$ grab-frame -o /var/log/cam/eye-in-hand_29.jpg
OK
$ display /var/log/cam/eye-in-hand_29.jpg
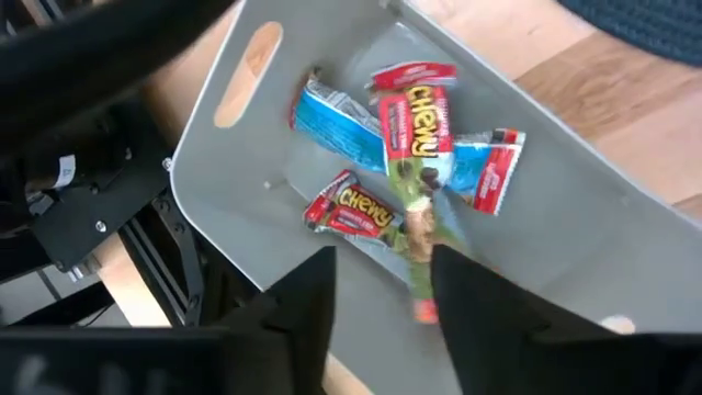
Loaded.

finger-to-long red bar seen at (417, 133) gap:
72 mm
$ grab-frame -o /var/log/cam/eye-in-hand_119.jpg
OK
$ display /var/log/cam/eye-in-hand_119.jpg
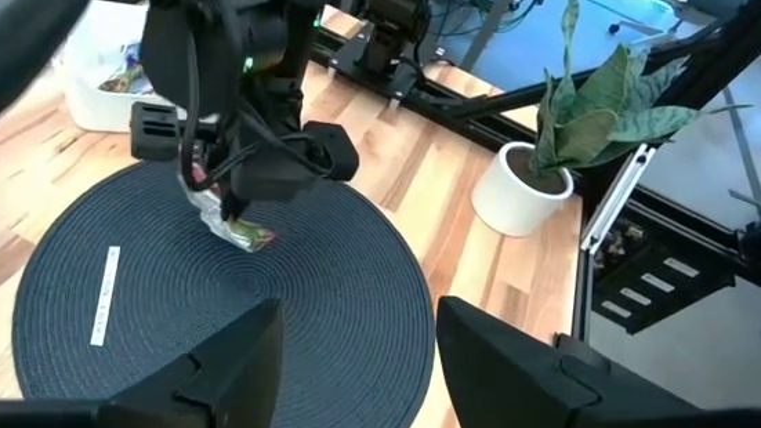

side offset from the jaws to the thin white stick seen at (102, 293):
202 mm to the left
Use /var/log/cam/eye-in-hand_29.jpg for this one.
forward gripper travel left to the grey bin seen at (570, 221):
74 mm
